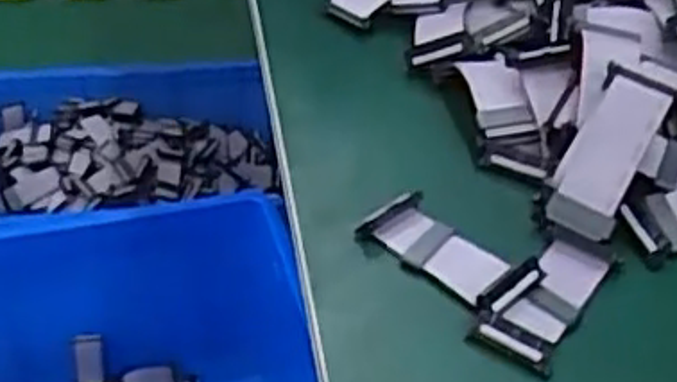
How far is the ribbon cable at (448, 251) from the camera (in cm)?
55.2
